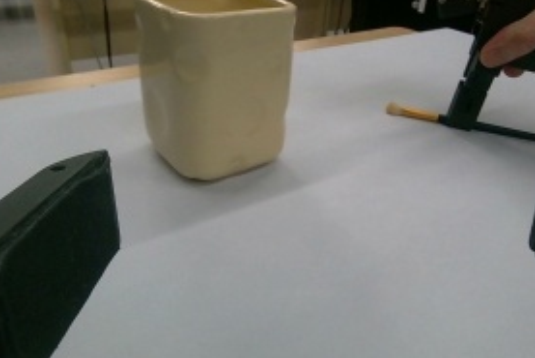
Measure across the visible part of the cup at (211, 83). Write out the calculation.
Actual size ~ 9.7 cm
Edges: (141, 83), (288, 83)
Size in the image = 288 - 141 = 147 px
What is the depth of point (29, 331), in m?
0.063
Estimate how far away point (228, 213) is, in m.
0.259
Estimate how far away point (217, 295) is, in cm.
20.4
